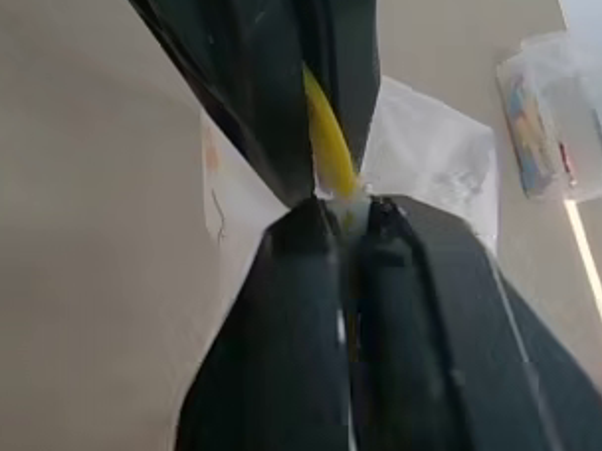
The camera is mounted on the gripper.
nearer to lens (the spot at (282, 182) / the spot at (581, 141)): The spot at (282, 182).
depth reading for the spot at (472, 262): 7 cm.
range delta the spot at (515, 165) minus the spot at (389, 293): 40 cm.
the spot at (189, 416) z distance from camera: 7 cm.
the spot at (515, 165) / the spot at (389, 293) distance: 42 cm.
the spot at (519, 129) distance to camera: 48 cm.
